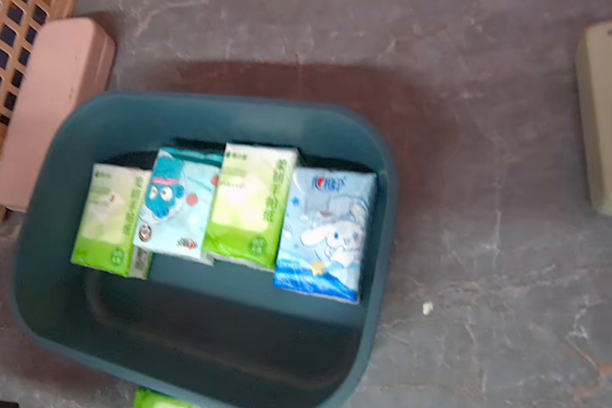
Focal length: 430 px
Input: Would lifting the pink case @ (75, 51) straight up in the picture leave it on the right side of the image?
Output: no
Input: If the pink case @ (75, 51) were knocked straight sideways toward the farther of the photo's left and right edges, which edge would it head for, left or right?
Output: right
